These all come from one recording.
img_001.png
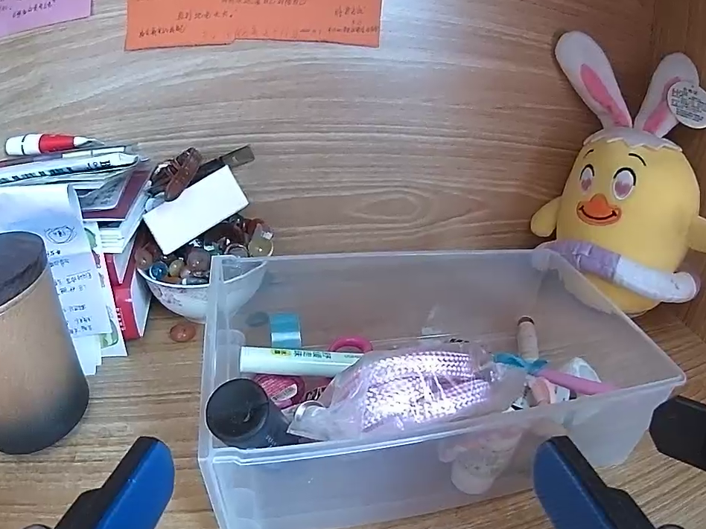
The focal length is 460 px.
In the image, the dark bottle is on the left.
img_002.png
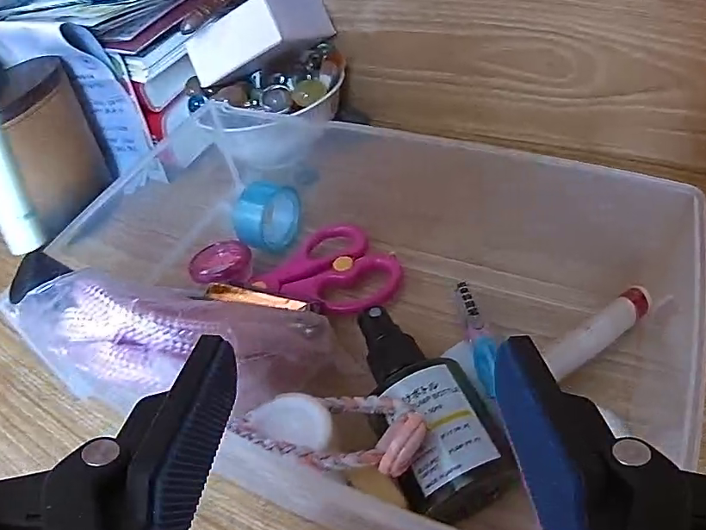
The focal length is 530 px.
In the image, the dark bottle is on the right.
